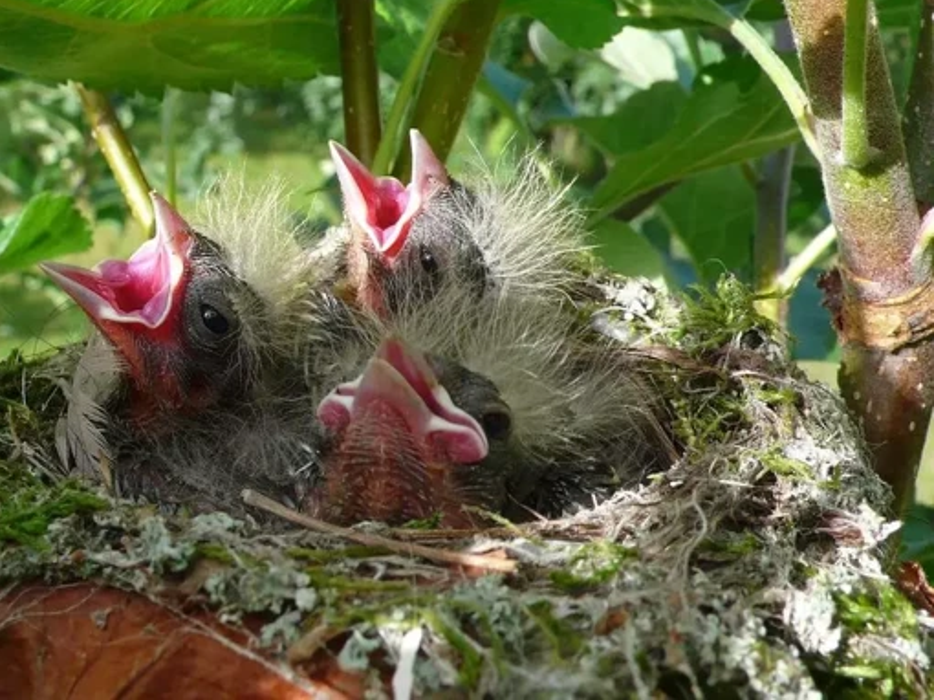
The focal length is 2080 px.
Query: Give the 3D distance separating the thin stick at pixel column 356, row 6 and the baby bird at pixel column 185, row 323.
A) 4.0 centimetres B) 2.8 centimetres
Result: A
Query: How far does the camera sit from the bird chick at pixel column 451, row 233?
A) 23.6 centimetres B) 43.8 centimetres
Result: A
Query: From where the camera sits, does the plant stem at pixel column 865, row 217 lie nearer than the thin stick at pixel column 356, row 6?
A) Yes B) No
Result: A
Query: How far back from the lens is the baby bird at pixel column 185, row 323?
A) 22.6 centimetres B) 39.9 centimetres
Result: A
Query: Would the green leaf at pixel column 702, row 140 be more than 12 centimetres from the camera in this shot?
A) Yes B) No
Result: A
